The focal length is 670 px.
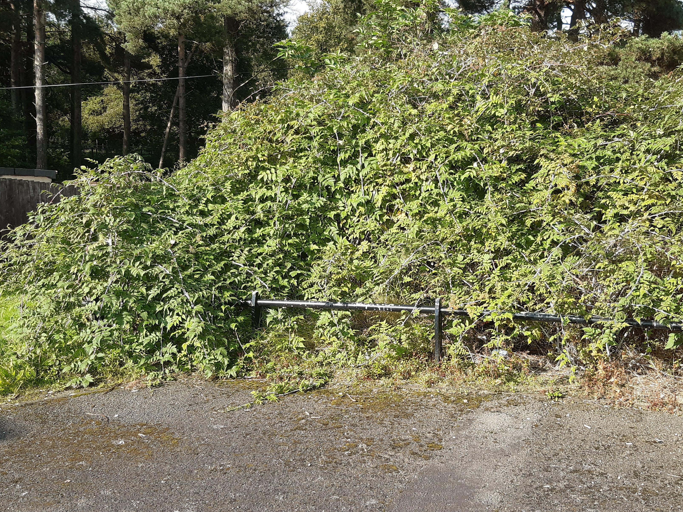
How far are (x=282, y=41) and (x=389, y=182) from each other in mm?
3266

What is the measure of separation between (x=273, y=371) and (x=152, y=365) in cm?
98

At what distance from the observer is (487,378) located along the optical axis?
16.6 ft

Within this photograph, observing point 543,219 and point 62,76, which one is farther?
point 62,76

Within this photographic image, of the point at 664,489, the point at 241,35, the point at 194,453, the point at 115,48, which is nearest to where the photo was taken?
the point at 664,489

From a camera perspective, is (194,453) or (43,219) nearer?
(194,453)

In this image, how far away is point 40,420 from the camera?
14.7ft

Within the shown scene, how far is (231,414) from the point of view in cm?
449

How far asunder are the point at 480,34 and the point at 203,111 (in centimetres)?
2854

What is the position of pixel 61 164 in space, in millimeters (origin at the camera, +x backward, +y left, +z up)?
(-31168, 12737, 4151)

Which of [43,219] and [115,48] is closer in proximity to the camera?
[43,219]

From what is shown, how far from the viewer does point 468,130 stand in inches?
235

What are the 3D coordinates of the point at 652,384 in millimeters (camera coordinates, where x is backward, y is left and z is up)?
(-4743, -2254, -935)

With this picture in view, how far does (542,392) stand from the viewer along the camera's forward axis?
4.77 m

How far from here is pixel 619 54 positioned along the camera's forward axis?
57.4ft

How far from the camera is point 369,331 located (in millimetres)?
5673

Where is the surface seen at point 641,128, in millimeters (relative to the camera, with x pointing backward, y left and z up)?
(-5699, -2566, 1082)

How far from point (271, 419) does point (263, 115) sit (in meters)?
3.51

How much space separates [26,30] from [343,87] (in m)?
29.7

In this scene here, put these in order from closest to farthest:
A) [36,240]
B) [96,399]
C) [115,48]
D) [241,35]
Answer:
1. [96,399]
2. [36,240]
3. [241,35]
4. [115,48]

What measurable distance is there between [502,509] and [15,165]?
27453mm

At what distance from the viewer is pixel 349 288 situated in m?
5.61

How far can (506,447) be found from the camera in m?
3.87
